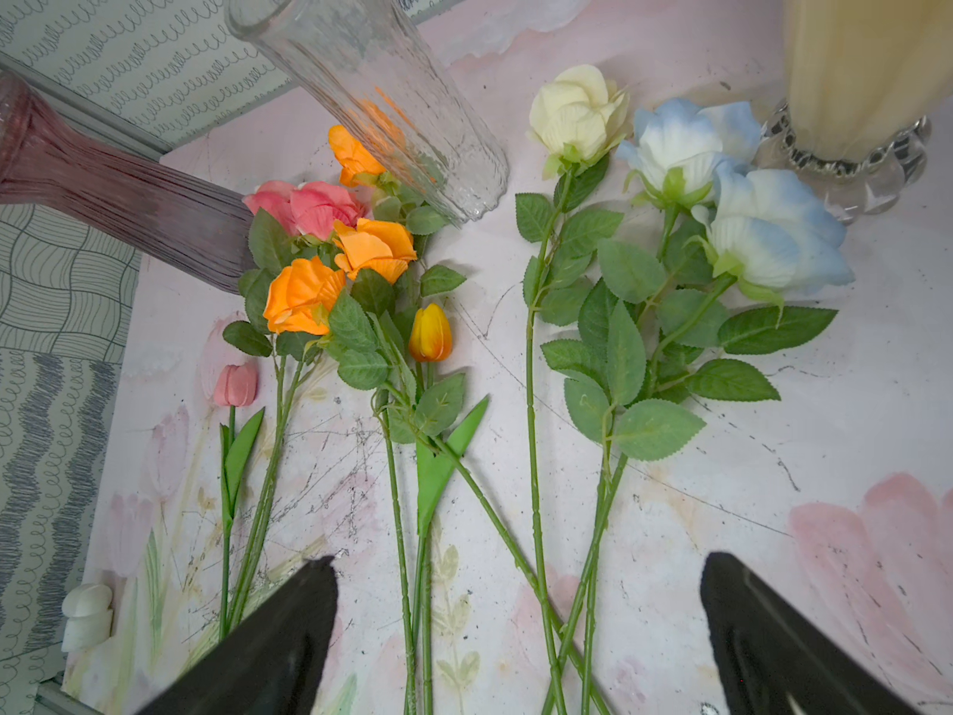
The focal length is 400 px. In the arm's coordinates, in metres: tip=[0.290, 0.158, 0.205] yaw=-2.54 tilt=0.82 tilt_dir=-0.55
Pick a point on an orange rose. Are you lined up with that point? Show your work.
Orange rose: pixel (308, 286)
Where the gripper would land if it went straight down: (635, 508)
Gap right in the image ≈ -0.234 m
Gap up in the image ≈ 0.155 m
Image right, in the arm's axes = (cos(yaw), sin(yaw)) = (cos(-2.54), sin(-2.54)) = (-0.824, -0.566)
Image up, in the arm's axes = (-sin(yaw), cos(yaw)) = (0.566, -0.824)
Move = gap right × image right + gap up × image up = -0.234 × (-0.824, -0.566) + 0.155 × (0.566, -0.824) = (0.281, 0.005) m
New position = tip + move = (0.290, 0.158) + (0.281, 0.005) = (0.571, 0.163) m
Distance to move = √(0.281² + 0.005²) = 0.281 m
Lined up (within 0.02 m)? 0.281 ≥ 0.02, so no
